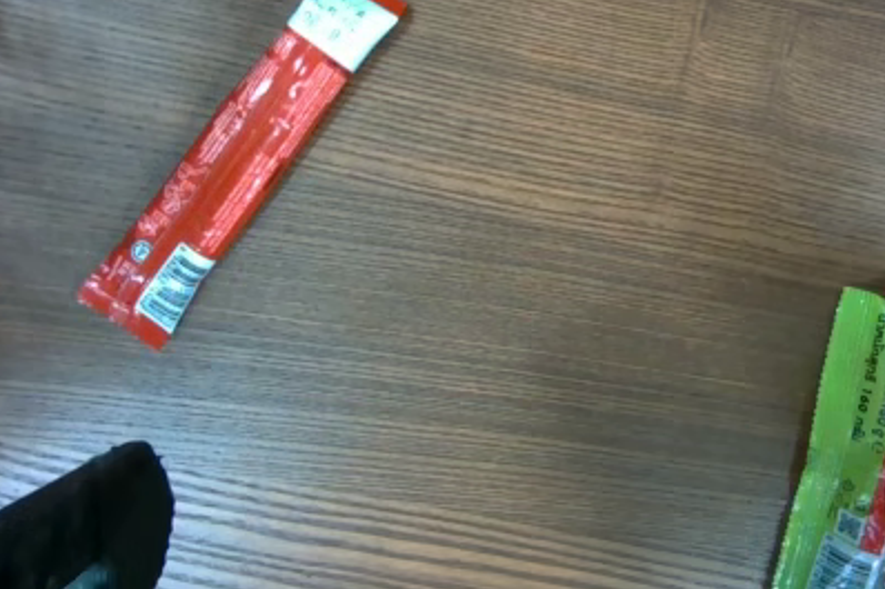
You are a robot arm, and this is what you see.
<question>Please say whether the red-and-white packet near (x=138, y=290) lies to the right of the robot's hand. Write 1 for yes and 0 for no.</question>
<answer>0</answer>
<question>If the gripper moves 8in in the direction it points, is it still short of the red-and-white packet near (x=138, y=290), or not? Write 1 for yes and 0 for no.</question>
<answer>0</answer>
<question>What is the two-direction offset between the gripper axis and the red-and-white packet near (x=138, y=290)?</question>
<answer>left by 5.5in; down by 2.3in</answer>
